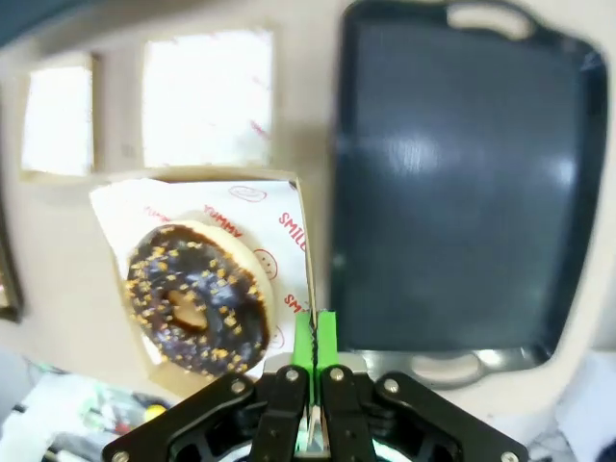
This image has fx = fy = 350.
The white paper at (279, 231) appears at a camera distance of 15.6 centimeters.
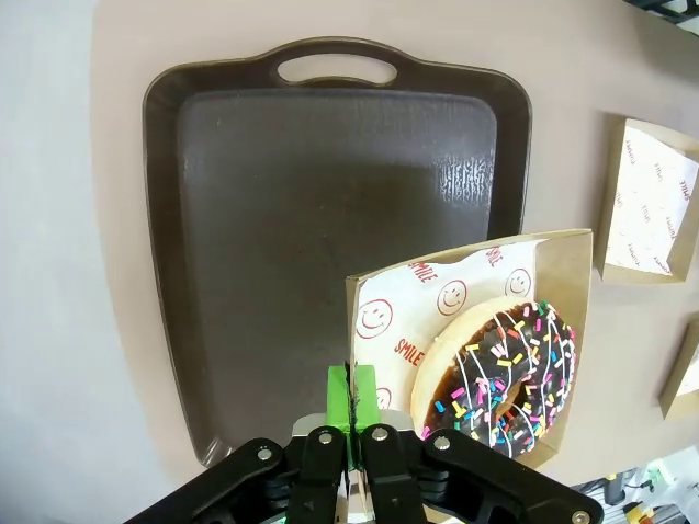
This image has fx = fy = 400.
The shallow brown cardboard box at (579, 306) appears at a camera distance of 17.9 centimeters.
